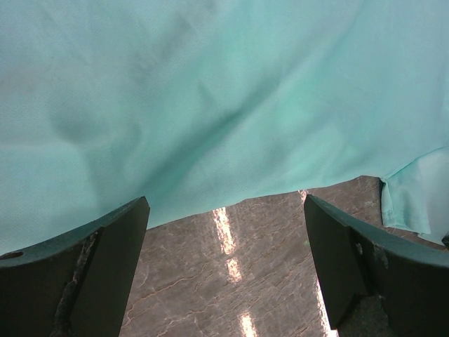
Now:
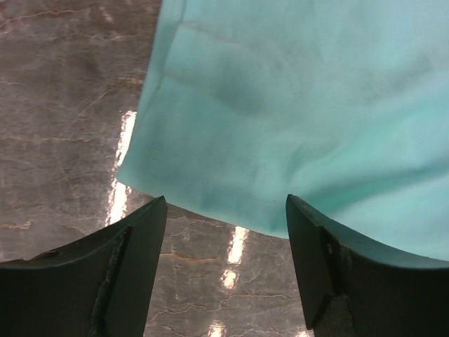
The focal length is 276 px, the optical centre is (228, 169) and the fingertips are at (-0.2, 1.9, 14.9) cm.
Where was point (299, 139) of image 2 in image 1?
[103, 141]
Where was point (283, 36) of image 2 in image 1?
[37, 56]
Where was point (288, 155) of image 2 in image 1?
[107, 158]
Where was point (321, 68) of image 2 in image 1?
[87, 69]
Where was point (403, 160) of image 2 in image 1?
[219, 110]
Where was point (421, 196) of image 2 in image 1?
[249, 134]
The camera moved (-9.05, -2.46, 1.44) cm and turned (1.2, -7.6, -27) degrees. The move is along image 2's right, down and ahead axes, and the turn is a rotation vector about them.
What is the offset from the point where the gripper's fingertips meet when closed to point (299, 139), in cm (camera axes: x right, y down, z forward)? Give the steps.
Same point in image 1: (103, 141)
Lens distortion: small
Corrected for the turn = (103, 141) rotated by (-1.2, 7.6, 27) degrees = (167, 105)
Shift in x = 167 - 299 = -132 px
Pixels from centre = 167 - 228 = -61 px
Depth = (focal length * move right - pixels from centre * move ahead) / shift = (276 * (-9.05) - (-61) * 1.44) / (-132) = (-2497.8 - (-87.84)) / (-132) = -2409.96 / (-132) = 18.3 cm
Right of the camera = (x - centre x) * depth / focal length = (299 - 228) * 18.3 / 276 = 4.7 cm
Down from the camera = (y - centre y) * depth / focal length = (139 - 169) * 18.3 / 276 = -2.0 cm
Offset = (right, down, depth) - fingertips = (4.7, -2.0, 18.3) - (-0.2, 1.9, 14.9) = (4.9, -3.9, 3.4) cm
Between the fingers? no
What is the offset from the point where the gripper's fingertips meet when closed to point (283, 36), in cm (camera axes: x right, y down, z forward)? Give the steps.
Same point in image 1: (37, 56)
Lens distortion: small
Corrected for the turn = (37, 56) rotated by (-1.2, 7.6, 27) degrees = (151, 9)
Shift in x = 151 - 283 = -132 px
Pixels from centre = 151 - 228 = -77 px
Depth = (focal length * move right - pixels from centre * move ahead) / shift = (276 * (-9.05) - (-77) * 1.44) / (-132) = (-2497.8 - (-110.88)) / (-132) = -2386.92 / (-132) = 18.1 cm
Right of the camera = (x - centre x) * depth / focal length = (283 - 228) * 18.1 / 276 = 3.6 cm
Down from the camera = (y - centre y) * depth / focal length = (36 - 169) * 18.1 / 276 = -8.7 cm
Offset = (right, down, depth) - fingertips = (3.6, -8.7, 18.1) - (-0.2, 1.9, 14.9) = (3.8, -10.6, 3.2) cm
Between the fingers? no
